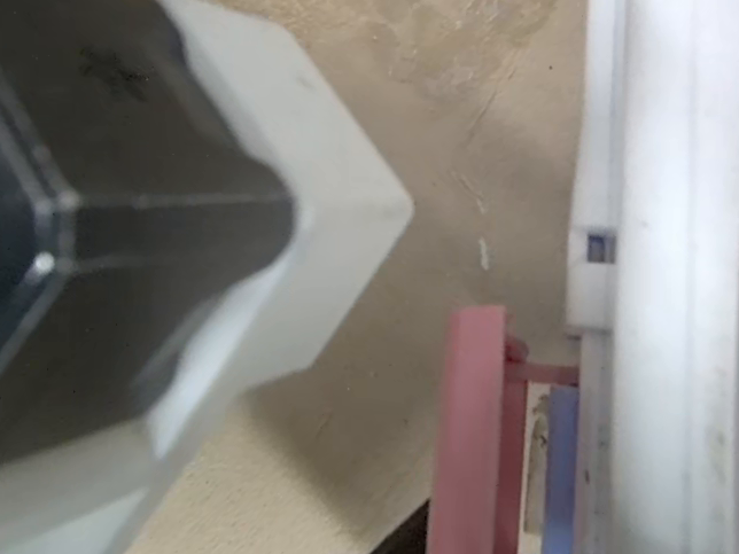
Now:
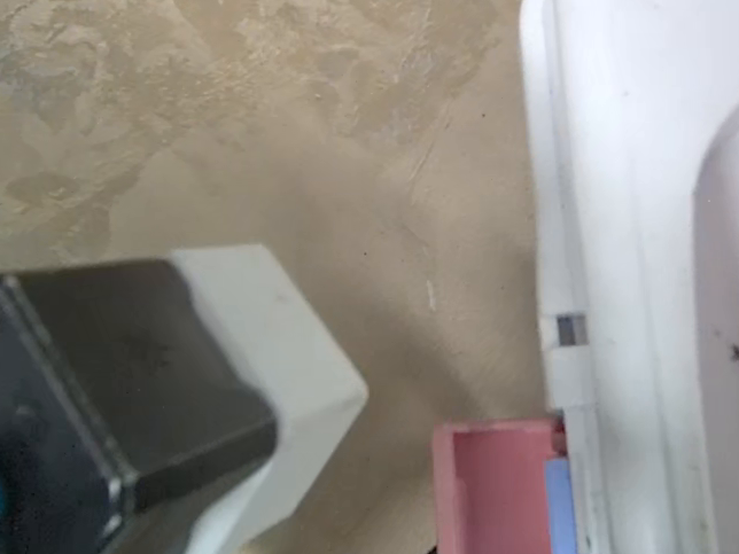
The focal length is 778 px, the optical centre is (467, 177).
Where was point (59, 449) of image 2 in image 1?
moved
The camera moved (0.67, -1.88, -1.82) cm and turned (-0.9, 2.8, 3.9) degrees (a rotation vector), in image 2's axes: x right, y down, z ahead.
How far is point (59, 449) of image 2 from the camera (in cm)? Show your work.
In image 1: it moved, so can't triangulate
Estimated depth ≈ 7.9 cm
